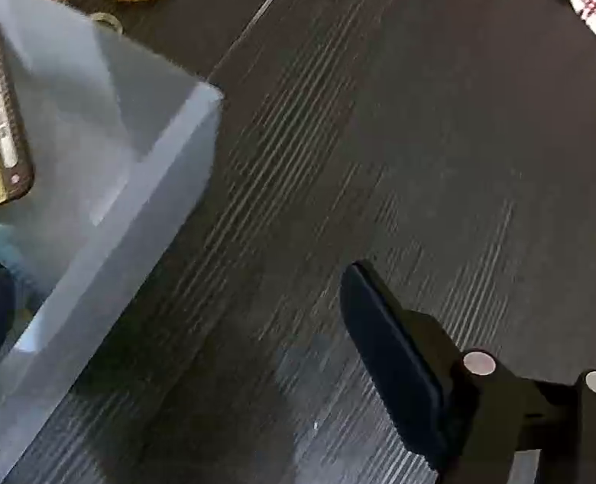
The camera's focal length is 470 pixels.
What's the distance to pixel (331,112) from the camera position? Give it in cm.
19 cm
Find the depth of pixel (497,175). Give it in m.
0.20 m
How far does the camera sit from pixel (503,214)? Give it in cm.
20 cm
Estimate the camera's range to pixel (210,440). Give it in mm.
153 mm
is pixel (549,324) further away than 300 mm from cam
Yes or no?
no
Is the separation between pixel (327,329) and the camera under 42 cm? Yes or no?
yes
